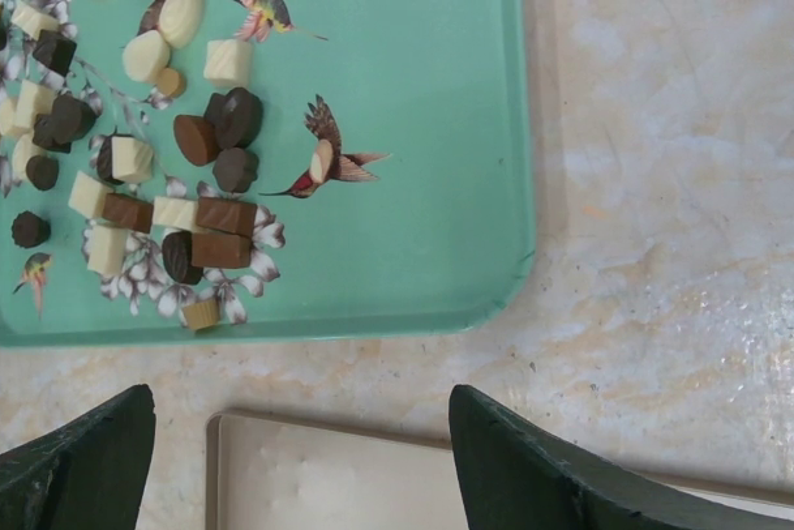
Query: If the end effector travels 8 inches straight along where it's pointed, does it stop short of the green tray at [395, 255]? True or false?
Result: false
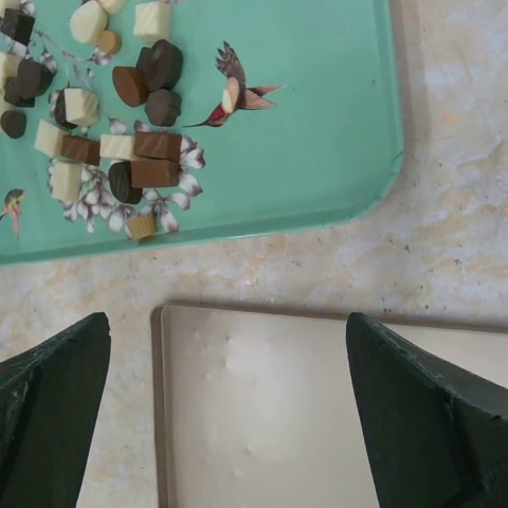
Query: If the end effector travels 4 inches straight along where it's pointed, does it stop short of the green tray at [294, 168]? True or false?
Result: true
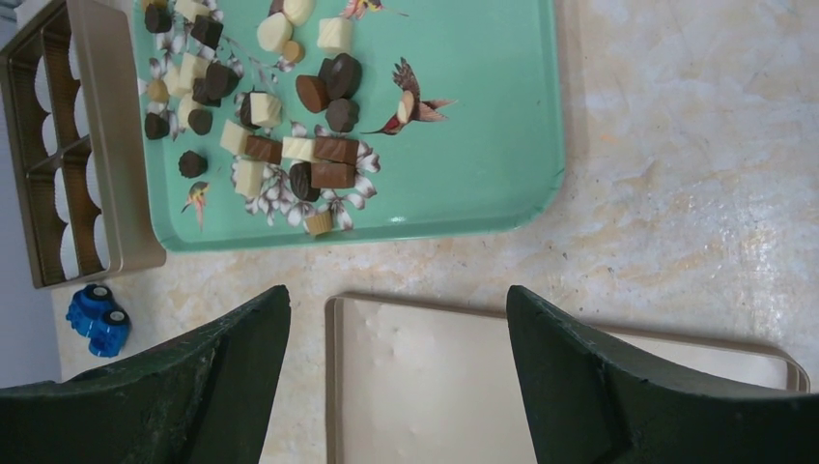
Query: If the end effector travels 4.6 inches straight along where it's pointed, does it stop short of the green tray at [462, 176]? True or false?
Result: true
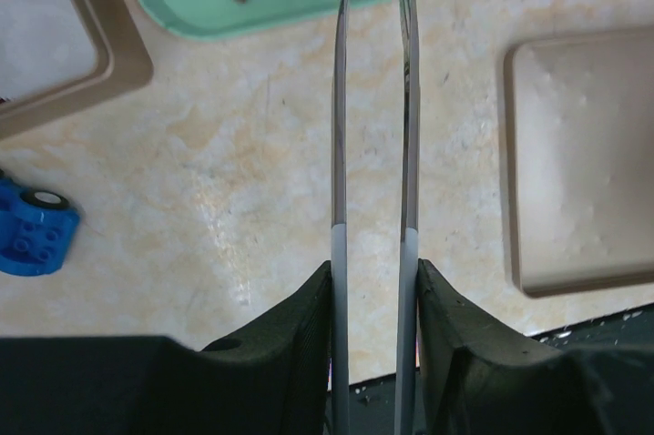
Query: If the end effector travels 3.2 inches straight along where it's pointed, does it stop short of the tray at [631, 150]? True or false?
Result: true
